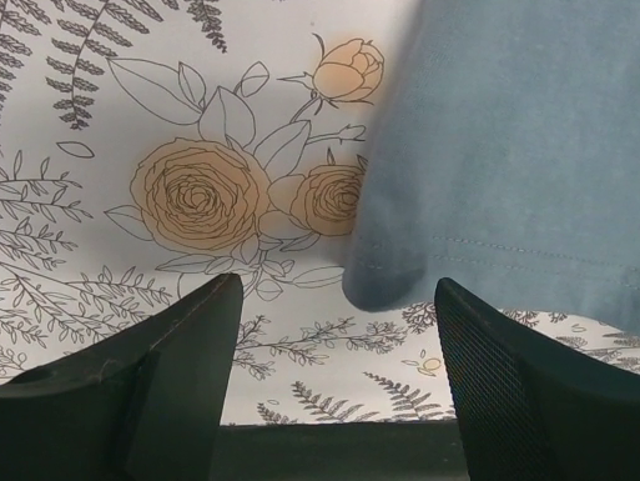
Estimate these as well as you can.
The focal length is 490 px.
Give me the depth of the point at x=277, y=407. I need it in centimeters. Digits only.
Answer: 21.0
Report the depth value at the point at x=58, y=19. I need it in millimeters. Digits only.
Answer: 115
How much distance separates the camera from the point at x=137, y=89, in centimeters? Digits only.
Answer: 12.6
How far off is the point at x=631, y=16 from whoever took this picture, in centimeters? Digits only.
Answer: 12.3
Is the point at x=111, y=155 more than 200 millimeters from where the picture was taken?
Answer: No
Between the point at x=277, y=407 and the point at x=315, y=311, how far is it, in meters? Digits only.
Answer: 0.057
